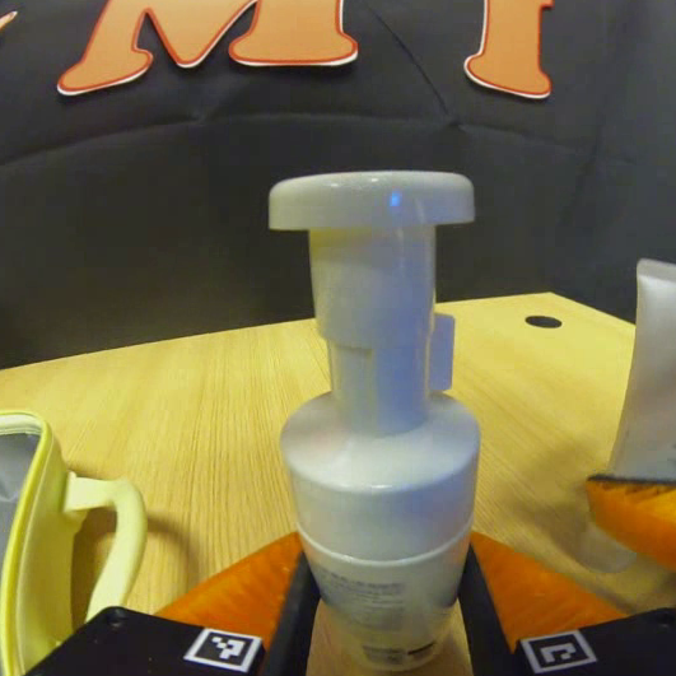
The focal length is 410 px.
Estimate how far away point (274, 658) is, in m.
0.064
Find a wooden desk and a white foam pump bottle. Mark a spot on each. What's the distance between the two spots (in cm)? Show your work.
Wooden desk: pixel (189, 410), depth: about 36.6 cm
White foam pump bottle: pixel (380, 499), depth: about 7.7 cm
Difference across the image: about 19.7 cm
Depth difference = 36.6 - 7.7 = 28.9 cm
Distance = sqrt(difference across the image^2 + depth difference^2) = sqrt(19.7^2 + 28.9^2) = 35.0 cm
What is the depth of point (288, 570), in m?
0.109
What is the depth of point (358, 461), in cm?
8.1
